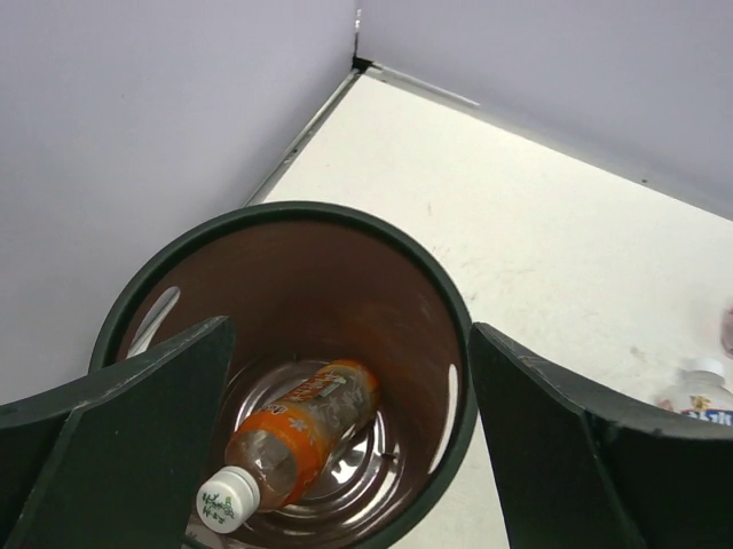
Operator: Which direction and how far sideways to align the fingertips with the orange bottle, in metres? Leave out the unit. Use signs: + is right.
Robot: -0.044
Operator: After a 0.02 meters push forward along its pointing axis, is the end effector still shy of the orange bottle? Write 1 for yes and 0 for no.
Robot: 0
